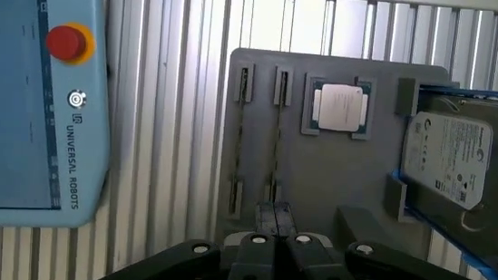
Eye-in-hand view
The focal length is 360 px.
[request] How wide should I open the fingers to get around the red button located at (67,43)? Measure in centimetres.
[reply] around 3.1 cm
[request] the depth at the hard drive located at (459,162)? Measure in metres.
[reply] around 0.248 m
